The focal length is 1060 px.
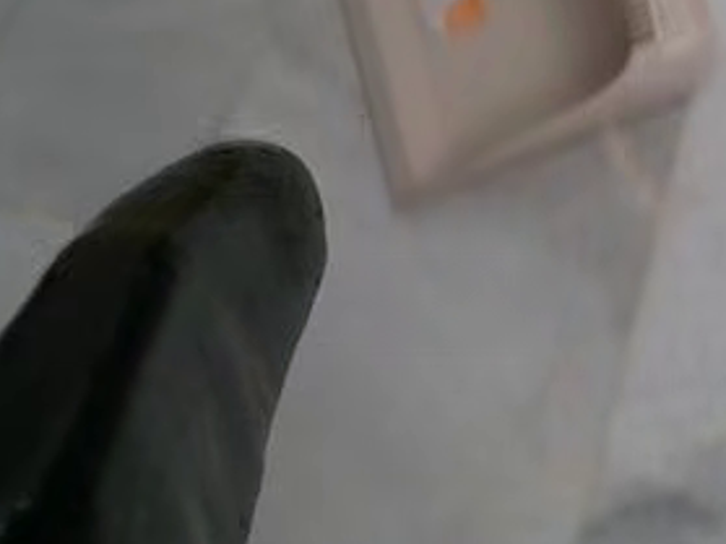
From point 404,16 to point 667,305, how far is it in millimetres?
276

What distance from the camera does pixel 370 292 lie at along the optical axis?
73.1cm

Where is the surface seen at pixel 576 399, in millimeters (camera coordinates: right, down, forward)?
(136, 81, 676)

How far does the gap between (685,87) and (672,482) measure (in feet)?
0.815

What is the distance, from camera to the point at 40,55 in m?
0.871

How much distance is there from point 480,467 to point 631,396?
10.6 centimetres

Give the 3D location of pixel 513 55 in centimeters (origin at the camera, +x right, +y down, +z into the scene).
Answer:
(10.3, -14.8, 71.1)

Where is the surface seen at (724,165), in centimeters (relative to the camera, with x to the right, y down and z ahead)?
(23.4, -6.8, 66.2)

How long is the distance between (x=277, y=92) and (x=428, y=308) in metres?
0.201

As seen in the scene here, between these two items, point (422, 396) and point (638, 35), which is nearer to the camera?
point (638, 35)

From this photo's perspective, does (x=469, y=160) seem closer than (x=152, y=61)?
Yes

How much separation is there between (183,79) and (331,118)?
13.2cm

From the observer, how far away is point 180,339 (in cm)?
7.4

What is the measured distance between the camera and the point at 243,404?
87 millimetres

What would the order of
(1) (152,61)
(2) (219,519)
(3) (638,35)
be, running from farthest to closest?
1. (1) (152,61)
2. (3) (638,35)
3. (2) (219,519)

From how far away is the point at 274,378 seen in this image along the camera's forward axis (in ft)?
0.315

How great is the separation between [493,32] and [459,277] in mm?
171

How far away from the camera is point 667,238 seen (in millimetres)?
669

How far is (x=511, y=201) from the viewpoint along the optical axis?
27.78 inches

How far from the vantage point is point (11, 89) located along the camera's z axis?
876 mm

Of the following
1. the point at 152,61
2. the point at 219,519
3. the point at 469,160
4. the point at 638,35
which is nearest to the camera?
the point at 219,519

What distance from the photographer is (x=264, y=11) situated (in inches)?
31.66
